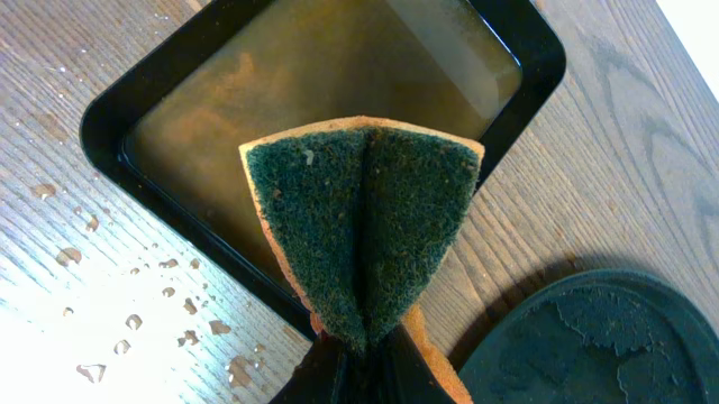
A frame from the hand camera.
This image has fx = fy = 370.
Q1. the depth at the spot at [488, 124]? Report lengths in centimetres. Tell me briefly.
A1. Roughly 28.7 centimeters.

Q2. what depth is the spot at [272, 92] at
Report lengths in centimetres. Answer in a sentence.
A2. It's 23.5 centimeters away.

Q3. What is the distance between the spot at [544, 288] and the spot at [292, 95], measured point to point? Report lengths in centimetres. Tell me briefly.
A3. About 24.1 centimeters.

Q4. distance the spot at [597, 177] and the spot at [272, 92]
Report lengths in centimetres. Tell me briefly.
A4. Somewhere around 29.2 centimeters.

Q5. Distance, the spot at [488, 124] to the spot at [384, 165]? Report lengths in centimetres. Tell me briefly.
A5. Estimated: 23.4 centimeters.

